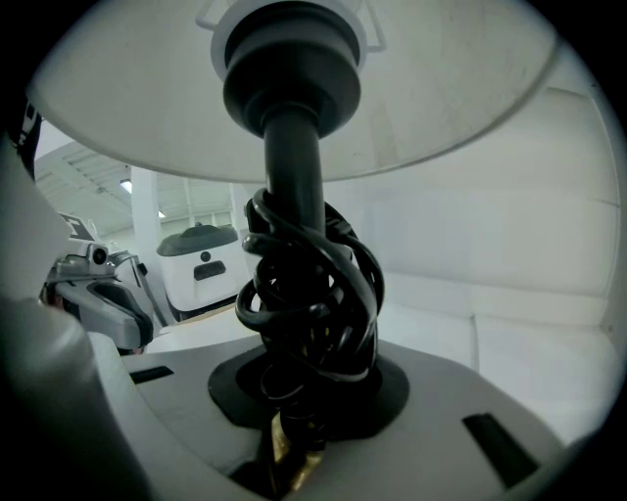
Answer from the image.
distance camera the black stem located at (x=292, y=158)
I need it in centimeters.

6.5 centimeters from the camera.

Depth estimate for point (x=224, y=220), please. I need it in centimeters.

Approximately 396.2 centimeters.

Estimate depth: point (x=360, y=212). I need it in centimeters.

Depth: 40.2 centimeters.

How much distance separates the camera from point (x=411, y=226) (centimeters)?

It's 30.7 centimeters away.

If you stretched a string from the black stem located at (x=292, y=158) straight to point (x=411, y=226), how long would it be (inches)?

Estimated: 13.4 inches.

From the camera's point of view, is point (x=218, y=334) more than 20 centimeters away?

yes

